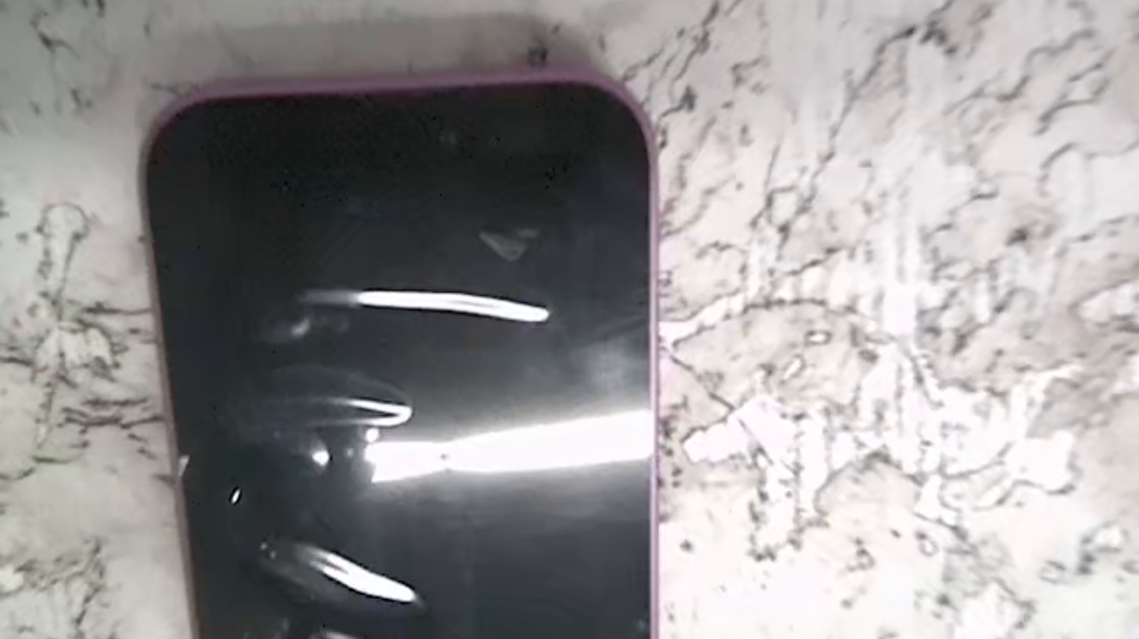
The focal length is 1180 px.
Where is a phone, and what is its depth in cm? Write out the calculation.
Location: (403, 240)
Edges: (188, 549), (652, 528)
Size in the image = sqrt((652 - 188)^2 + (549 - 528)^2) = 464 px
Real size: about 6.8 cm
Depth = focal length * real size / size in the image = 1180 * 6.8 / 464 = 17.3 cm
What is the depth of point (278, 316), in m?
0.165
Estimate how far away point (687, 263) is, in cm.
17.7
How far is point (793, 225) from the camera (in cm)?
17.6
